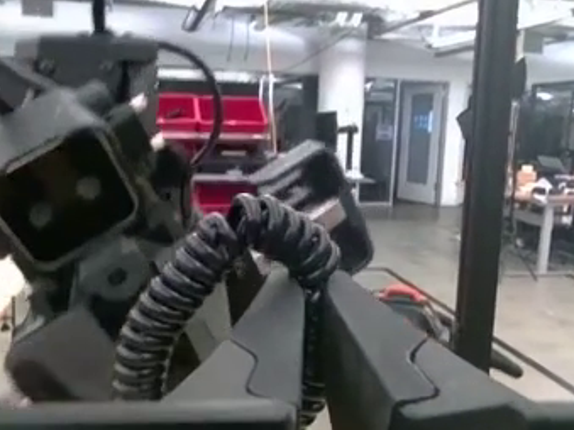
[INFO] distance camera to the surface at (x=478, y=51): 60.3 centimetres
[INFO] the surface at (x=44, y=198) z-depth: 18.5 centimetres
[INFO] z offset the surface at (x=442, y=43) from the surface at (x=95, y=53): 532.7 centimetres
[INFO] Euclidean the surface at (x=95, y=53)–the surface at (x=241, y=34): 524.6 centimetres
